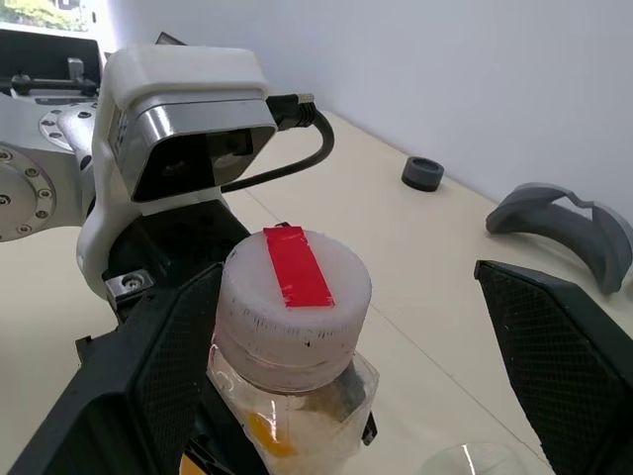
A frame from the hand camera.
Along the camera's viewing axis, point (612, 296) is 47 centimeters out.
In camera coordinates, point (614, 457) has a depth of 6 centimeters.
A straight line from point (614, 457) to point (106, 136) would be 14 centimeters long.
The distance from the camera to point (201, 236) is 15 centimeters.
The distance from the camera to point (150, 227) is 15 centimeters.
